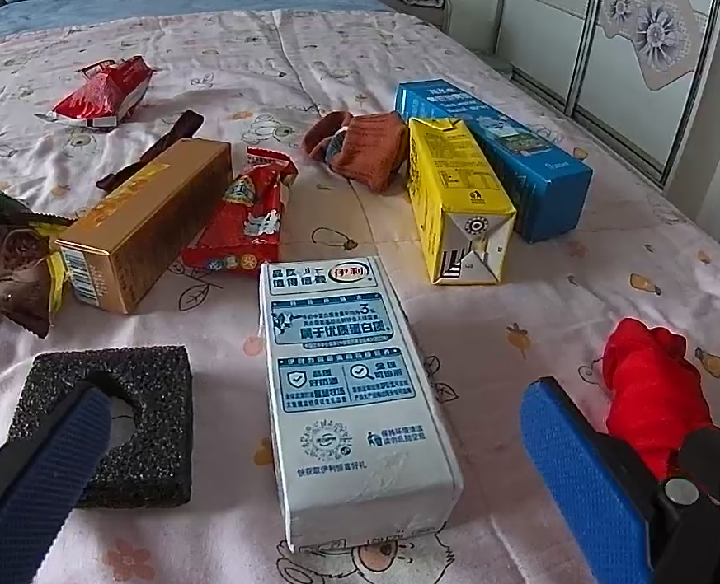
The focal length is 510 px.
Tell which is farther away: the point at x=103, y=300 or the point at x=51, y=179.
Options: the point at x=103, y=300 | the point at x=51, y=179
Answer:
the point at x=51, y=179
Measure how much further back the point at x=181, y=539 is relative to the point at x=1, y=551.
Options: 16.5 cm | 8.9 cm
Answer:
8.9 cm
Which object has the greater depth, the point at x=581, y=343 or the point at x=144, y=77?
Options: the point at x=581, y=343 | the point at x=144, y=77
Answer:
the point at x=144, y=77
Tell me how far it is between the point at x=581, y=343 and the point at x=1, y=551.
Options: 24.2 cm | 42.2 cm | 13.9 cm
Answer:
24.2 cm
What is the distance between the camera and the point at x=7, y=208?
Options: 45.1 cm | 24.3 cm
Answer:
24.3 cm
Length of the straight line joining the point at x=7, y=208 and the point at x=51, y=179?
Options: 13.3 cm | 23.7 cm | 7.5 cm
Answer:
7.5 cm
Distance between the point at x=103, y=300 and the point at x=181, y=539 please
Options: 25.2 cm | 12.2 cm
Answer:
12.2 cm
